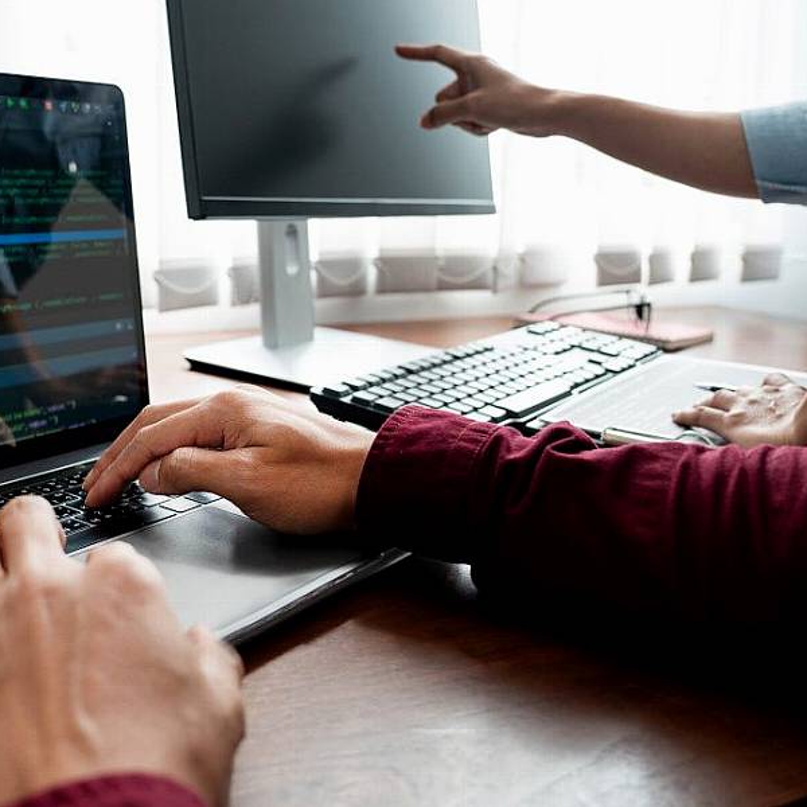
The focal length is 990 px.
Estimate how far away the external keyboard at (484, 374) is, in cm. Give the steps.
Endpoints: (310, 396), (661, 352)
Actual span ≈ 33.2 cm
Apparent span = √((661 − 310)² + (396 − 352)²) = 354 px
Depth = focal length × actual span ÷ apparent span = 990 × 33.2 ÷ 354 = 92.8 cm
